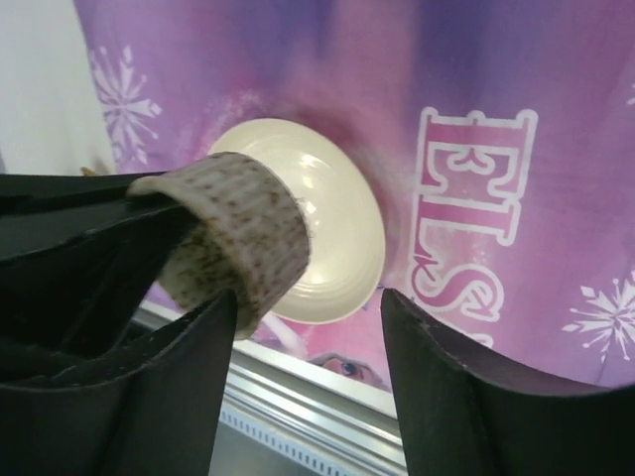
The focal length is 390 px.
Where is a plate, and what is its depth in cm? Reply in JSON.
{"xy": [333, 195], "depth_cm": 33.9}
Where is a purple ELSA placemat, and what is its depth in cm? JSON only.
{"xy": [483, 114], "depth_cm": 26.4}
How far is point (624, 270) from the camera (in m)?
0.257
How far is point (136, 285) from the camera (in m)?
0.159
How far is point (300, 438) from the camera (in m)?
0.508
